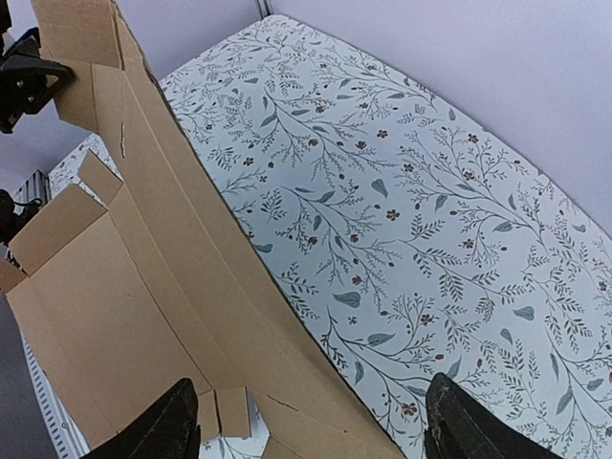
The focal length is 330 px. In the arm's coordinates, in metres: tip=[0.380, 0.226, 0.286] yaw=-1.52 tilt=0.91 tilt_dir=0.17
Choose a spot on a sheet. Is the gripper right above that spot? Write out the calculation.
Sheet: pixel (422, 249)
Going straight down, the gripper lands at: (349, 384)
Gap right in the picture ≈ 0.102 m
Gap up in the picture ≈ 0.158 m
Picture right, in the arm's axes = (cos(yaw), sin(yaw)) = (cos(-1.52), sin(-1.52)) = (0.051, -0.999)
Picture up, in the arm's axes = (-sin(yaw), cos(yaw)) = (0.999, 0.051)
Move = gap right × picture right + gap up × picture up = 0.102 × (0.051, -0.999) + 0.158 × (0.999, 0.051) = (0.163, -0.094) m
Goal = tip + move = (0.380, 0.226) + (0.163, -0.094) = (0.543, 0.132) m
Length of the move = √(0.163² + (-0.094)²) = 0.188 m
Lined up (within 0.02 m)? 0.188 ≥ 0.02, so no
